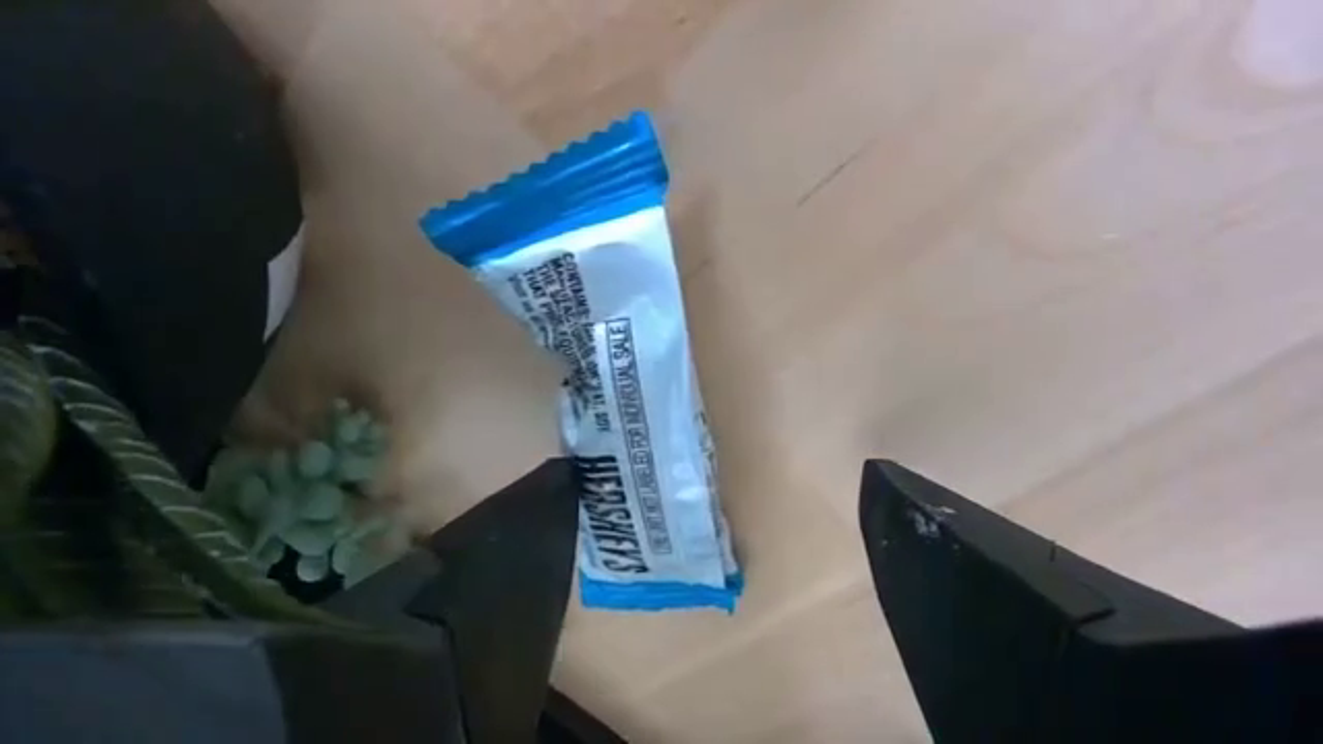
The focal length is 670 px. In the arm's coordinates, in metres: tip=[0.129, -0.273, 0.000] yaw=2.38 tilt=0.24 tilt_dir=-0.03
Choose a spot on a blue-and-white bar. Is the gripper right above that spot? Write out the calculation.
Blue-and-white bar: pixel (617, 373)
Where the gripper would land: (728, 488)
Offset right in the picture: about -0.016 m
Offset up in the picture: about 0.023 m
Picture right, in the arm's axes = (cos(yaw), sin(yaw)) = (cos(2.38), sin(2.38)) = (-0.724, 0.690)
Picture up, in the arm's axes = (-sin(yaw), cos(yaw)) = (-0.690, -0.724)
Move = offset right * picture right + offset up * picture up = -0.016 * (-0.724, 0.690) + 0.023 * (-0.690, -0.724) = (-0.004, -0.028) m
Target = tip + move = (0.129, -0.273) + (-0.004, -0.028) = (0.125, -0.301) m
Length of the move = sqrt((-0.004)^2 + (-0.028)^2) = 0.028 m
Lined up (within 0.02 m)? 0.028 >= 0.02, so no
